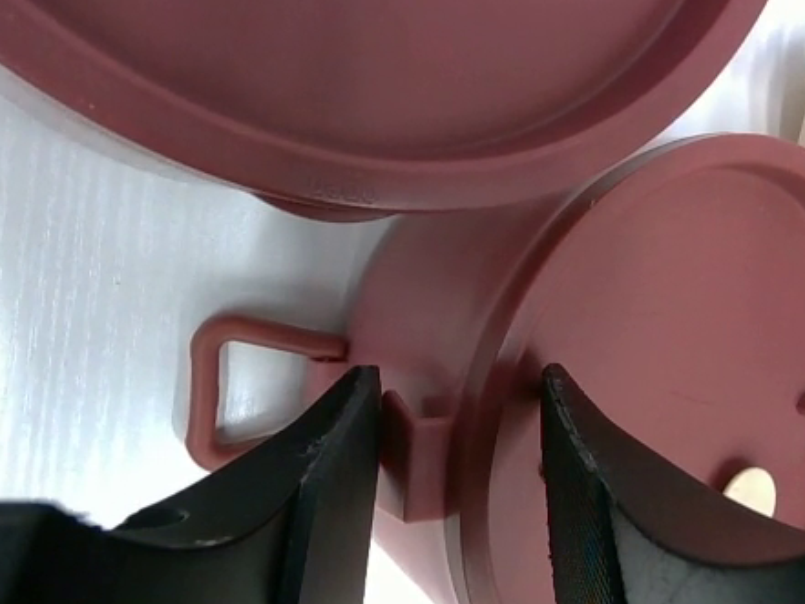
How far into the scene is the lid near 358,31, counting from the camera, in mm?
89
My fingers vs the lid near 358,31: how far apart, left to right, in mm? Use signs: + is right.
-12
Is the target, the red handle near 209,451, left or right of where the fingers are?
left
